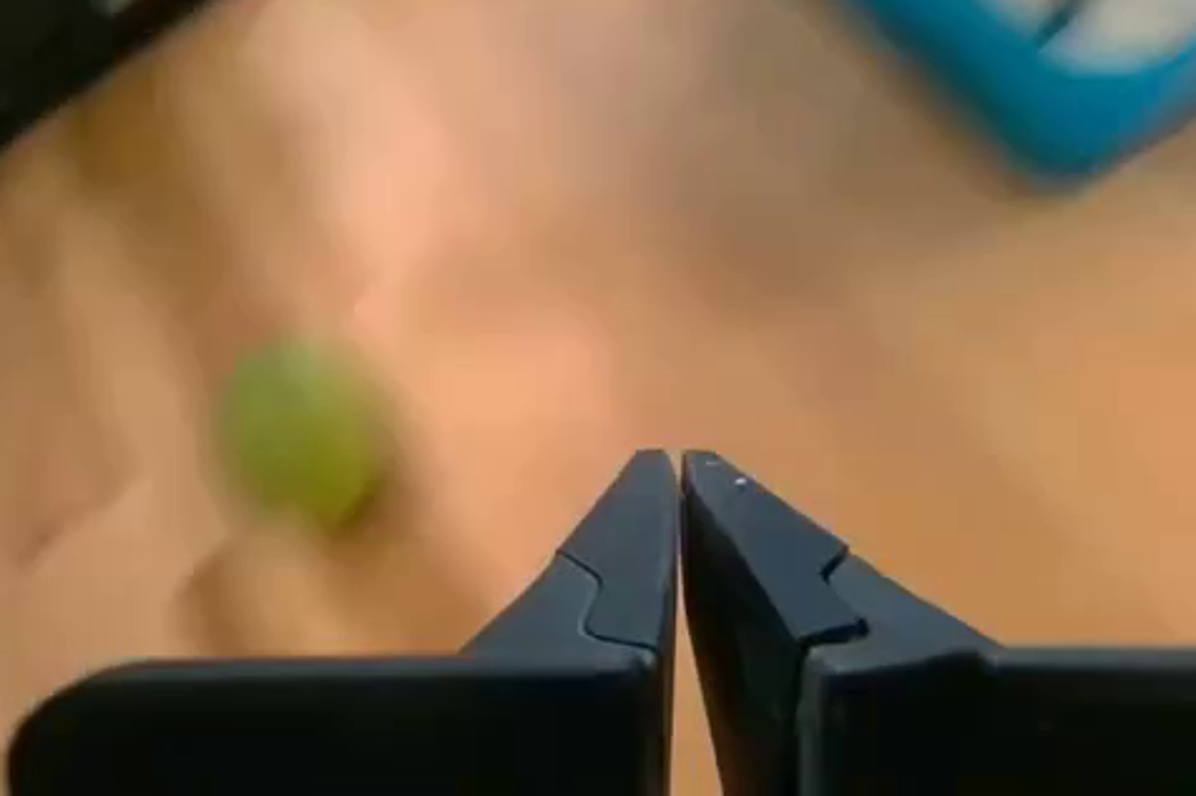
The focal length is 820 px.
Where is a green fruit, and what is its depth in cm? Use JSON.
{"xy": [302, 443], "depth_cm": 22.3}
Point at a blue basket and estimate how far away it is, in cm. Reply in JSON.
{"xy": [1074, 119], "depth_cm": 19.2}
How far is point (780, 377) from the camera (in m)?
0.230
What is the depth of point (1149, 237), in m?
0.220
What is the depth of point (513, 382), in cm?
24.9
